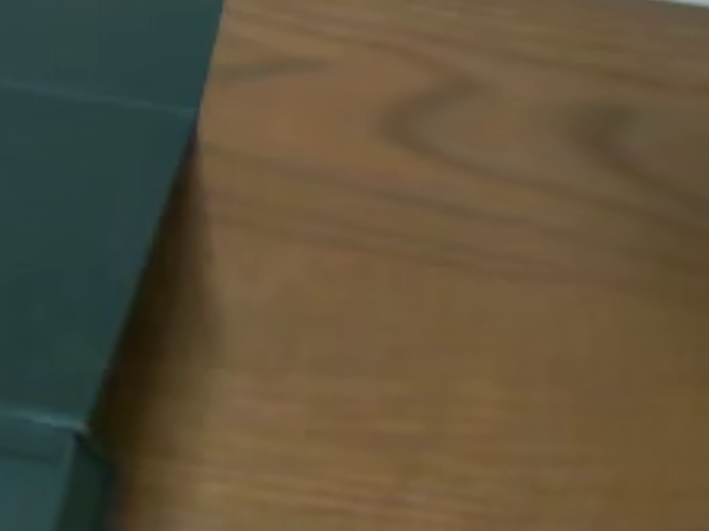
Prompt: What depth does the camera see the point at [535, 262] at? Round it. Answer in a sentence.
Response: It's 19 inches away.

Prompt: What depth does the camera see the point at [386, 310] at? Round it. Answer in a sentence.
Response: It's 18 inches away.

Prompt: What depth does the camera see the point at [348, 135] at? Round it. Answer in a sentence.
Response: It's 19 inches away.

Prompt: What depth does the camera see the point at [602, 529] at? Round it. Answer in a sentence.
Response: It's 17 inches away.

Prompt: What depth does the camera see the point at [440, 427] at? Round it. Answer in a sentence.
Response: It's 17 inches away.

